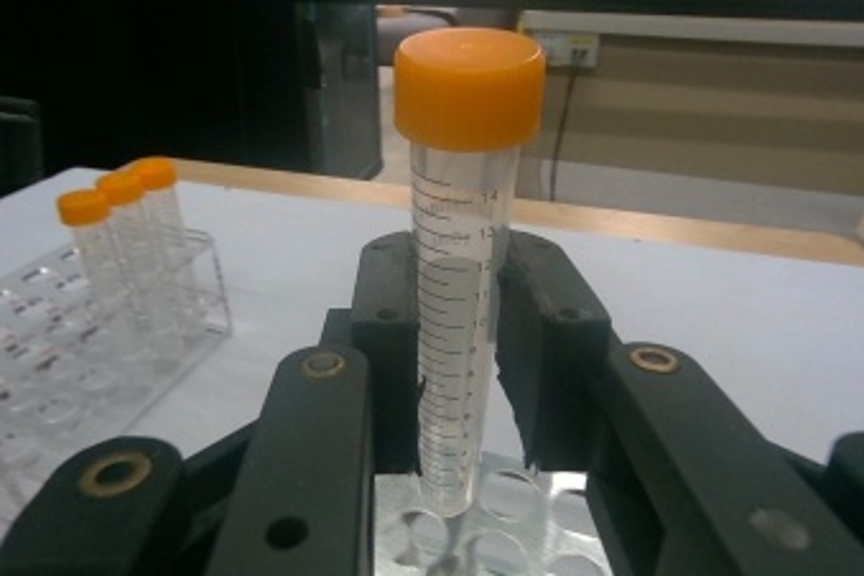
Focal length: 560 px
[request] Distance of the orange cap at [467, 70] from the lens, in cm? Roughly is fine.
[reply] 7 cm
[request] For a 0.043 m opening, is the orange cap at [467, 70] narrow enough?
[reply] yep
